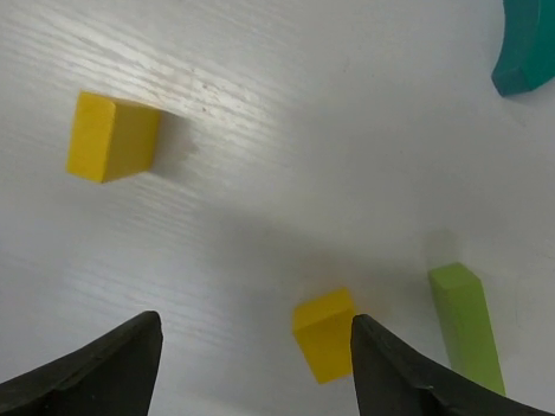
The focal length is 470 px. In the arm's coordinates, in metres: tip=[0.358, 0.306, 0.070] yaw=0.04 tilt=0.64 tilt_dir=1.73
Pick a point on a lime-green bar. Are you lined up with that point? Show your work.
Lime-green bar: at (457, 288)
Going straight down, the gripper lands at: (269, 283)
Gap right in the picture ≈ 0.071 m
Gap up in the picture ≈ 0.006 m
Picture right, in the arm's axes = (cos(yaw), sin(yaw)) = (cos(0.04), sin(0.04)) = (0.999, 0.040)
Picture up, in the arm's axes = (-sin(yaw), cos(yaw)) = (-0.040, 0.999)
Move = gap right × picture right + gap up × picture up = 0.071 × (0.999, 0.040) + 0.006 × (-0.040, 0.999) = (0.071, 0.009) m
New position = tip + move = (0.358, 0.306) + (0.071, 0.009) = (0.429, 0.315) m
Length of the move = √(0.071² + 0.009²) = 0.072 m
Lined up (within 0.02 m)? 0.072 ≥ 0.02, so no
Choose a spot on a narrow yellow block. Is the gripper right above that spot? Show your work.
Narrow yellow block: at (113, 142)
Going straight down, the gripper lands at: (269, 283)
Gap right in the picture ≈ -0.042 m
Gap up in the picture ≈ 0.057 m
Picture right, in the arm's axes = (cos(yaw), sin(yaw)) = (cos(0.04), sin(0.04)) = (0.999, 0.040)
Picture up, in the arm's axes = (-sin(yaw), cos(yaw)) = (-0.040, 0.999)
Move = gap right × picture right + gap up × picture up = -0.042 × (0.999, 0.040) + 0.057 × (-0.040, 0.999) = (-0.044, 0.055) m
New position = tip + move = (0.358, 0.306) + (-0.044, 0.055) = (0.314, 0.361) m
Length of the move = √((-0.044)² + 0.055²) = 0.070 m
Lined up (within 0.02 m)? 0.070 ≥ 0.02, so no
